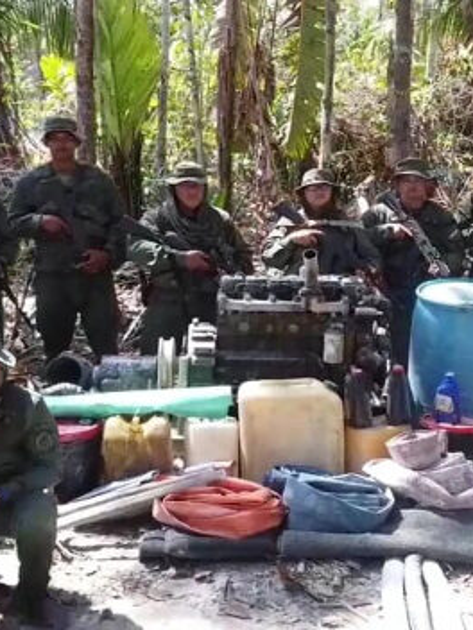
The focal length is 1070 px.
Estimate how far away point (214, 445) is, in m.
5.36
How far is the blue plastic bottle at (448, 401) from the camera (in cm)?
569.1
